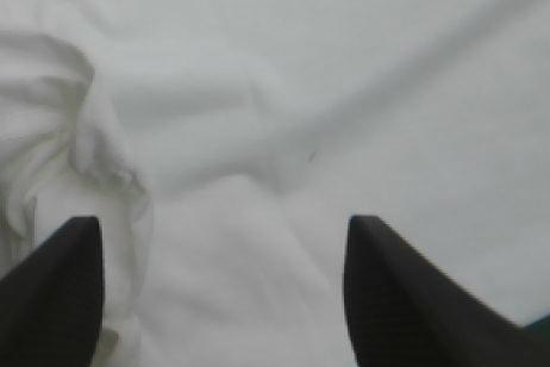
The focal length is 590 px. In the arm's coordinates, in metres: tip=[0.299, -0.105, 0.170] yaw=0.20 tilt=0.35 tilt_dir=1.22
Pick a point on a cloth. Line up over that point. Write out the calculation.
Cloth: at (219, 51)
Where the gripper would land: (180, 177)
Gap right in the image ~ 0.015 m
Gap up in the image ~ 0.044 m
Image right, in the arm's axes = (cos(yaw), sin(yaw)) = (cos(0.20), sin(0.20)) = (0.980, 0.199)
Image up, in the arm's axes = (-sin(yaw), cos(yaw)) = (-0.199, 0.980)
Move = gap right * image right + gap up * image up = 0.015 * (0.980, 0.199) + 0.044 * (-0.199, 0.980) = (0.006, 0.046) m
Goal = tip + move = (0.299, -0.105) + (0.006, 0.046) = (0.305, -0.059) m
Distance to move = sqrt(0.006**2 + 0.046**2) = 0.046 m
Lined up to begin with (within 0.02 m)? 0.046 >= 0.02, so no
